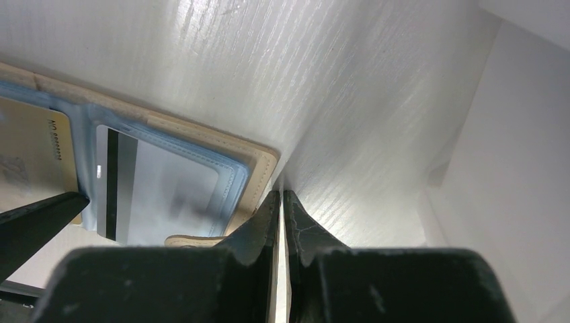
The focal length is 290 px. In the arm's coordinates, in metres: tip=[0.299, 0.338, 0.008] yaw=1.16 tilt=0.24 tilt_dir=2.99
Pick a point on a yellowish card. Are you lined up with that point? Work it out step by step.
Yellowish card: at (38, 175)
Spot straight below the gripper: (280, 193)
Gap right in the picture ≈ -0.120 m
Gap up in the picture ≈ 0.012 m
Picture right, in the arm's axes = (cos(yaw), sin(yaw)) = (cos(1.16), sin(1.16)) = (0.399, 0.917)
Picture up, in the arm's axes = (-sin(yaw), cos(yaw)) = (-0.917, 0.399)
Move = gap right × picture right + gap up × picture up = -0.120 × (0.399, 0.917) + 0.012 × (-0.917, 0.399) = (-0.059, -0.105) m
Goal = tip + move = (0.299, 0.338) + (-0.059, -0.105) = (0.240, 0.233) m
Distance to move = √((-0.059)² + (-0.105)²) = 0.120 m
Lined up (within 0.02 m)? 0.120 ≥ 0.02, so no
